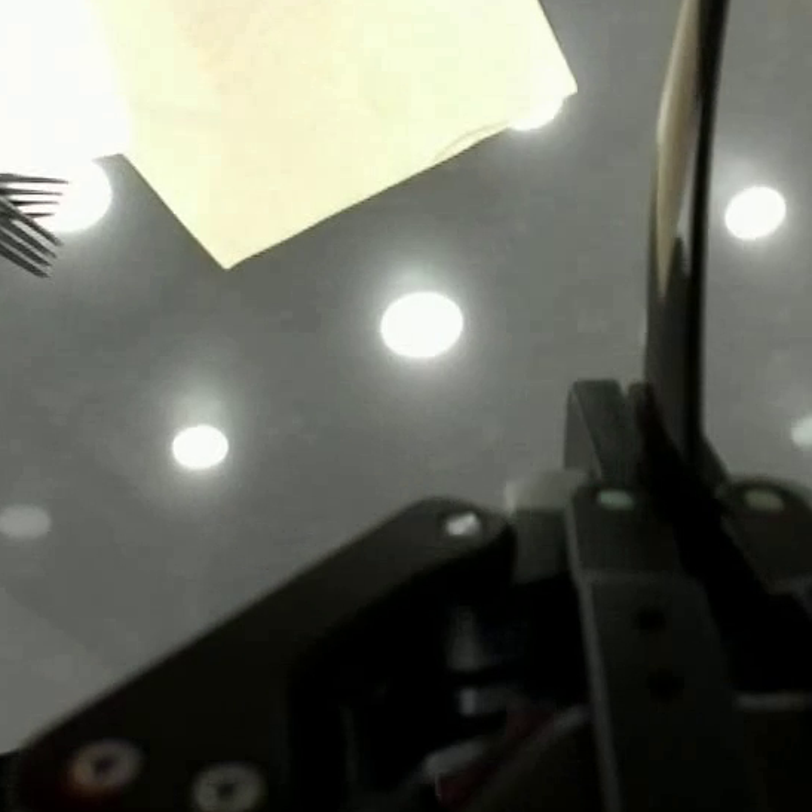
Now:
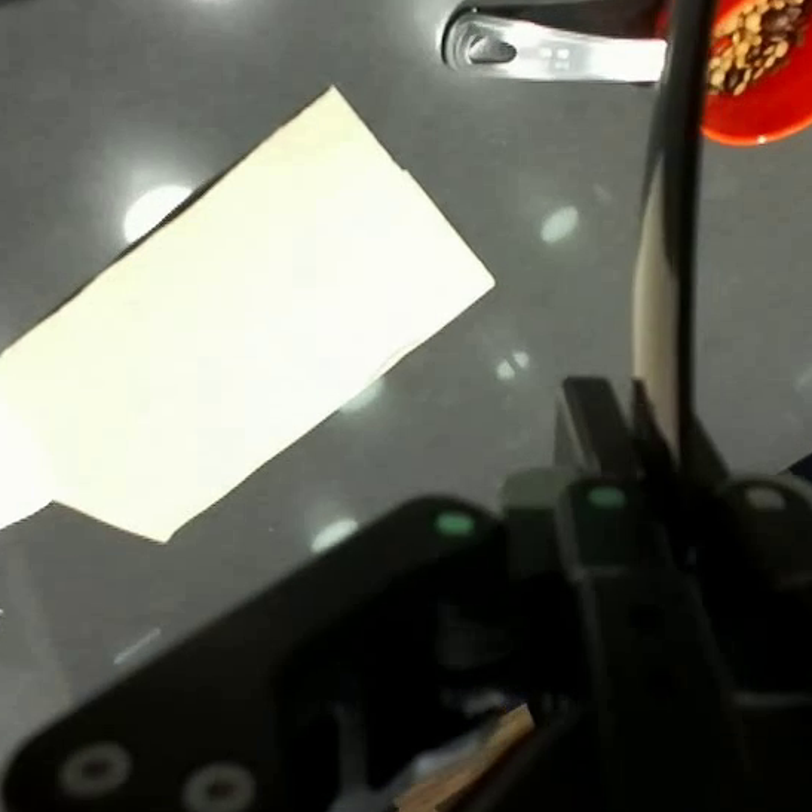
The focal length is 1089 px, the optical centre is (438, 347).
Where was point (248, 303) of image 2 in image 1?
[332, 8]
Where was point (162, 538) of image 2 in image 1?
[225, 264]
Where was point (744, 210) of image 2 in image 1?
out of view
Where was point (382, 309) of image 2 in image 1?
[459, 74]
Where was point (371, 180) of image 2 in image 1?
out of view
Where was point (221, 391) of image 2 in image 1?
[297, 104]
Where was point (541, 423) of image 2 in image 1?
[617, 312]
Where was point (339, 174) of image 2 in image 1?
out of view
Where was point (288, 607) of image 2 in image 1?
on the gripper
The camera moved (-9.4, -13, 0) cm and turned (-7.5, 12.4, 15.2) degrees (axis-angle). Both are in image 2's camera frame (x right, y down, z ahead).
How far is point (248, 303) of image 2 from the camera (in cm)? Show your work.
Same point in image 1: (332, 8)
Lens distortion: small
Without the rotation = (332, 8) rotated by (7.5, -12.4, -15.2) degrees = (-42, -101)
Parallax in y = -101 - 303 = -404 px
Pixels from centre = -101 - 347 = -448 px
Depth = (focal length × move down - pixels from centre × move ahead) / parallax = (1089 × (-13) - (-448) × 0) / (-404) = (-14157 - 0) / (-404) = -14157 / (-404) = 35.0 cm
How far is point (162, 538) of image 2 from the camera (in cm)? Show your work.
Same point in image 1: (225, 264)
Lens distortion: small
Without the rotation = (225, 264) rotated by (7.5, -12.4, -15.2) degrees = (-74, 206)
Parallax in y = 206 - 538 = -332 px
Pixels from centre = 206 - 347 = -141 px
Depth = (focal length × move down - pixels from centre × move ahead) / parallax = (1089 × (-13) - (-141) × 0) / (-332) = (-14157 - 0) / (-332) = -14157 / (-332) = 42.6 cm
